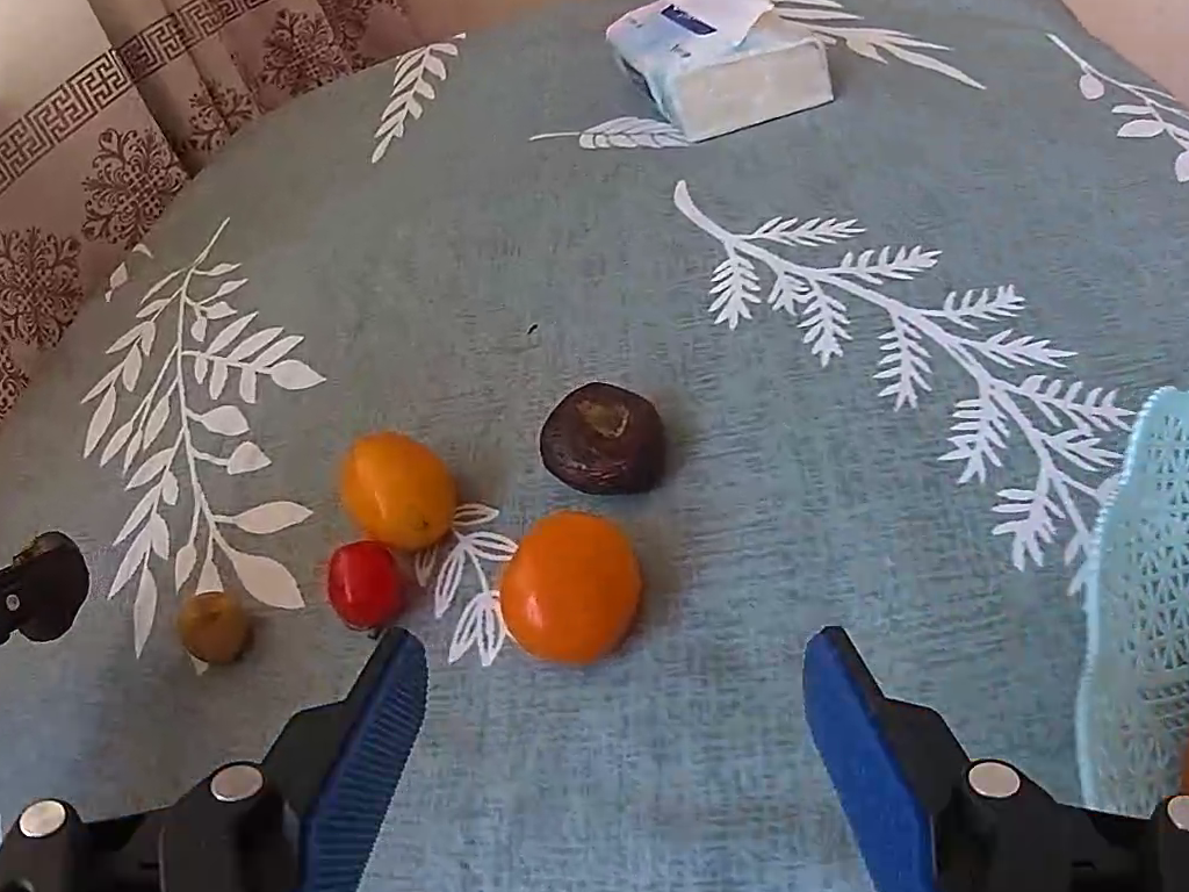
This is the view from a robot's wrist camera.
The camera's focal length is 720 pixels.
Is the red fruit @ (361,572) to the left or right of the orange @ (574,577) in the image?
left
width of the orange @ (574,577) more than 0.023 m? Write 1 for yes and 0 for no.
1
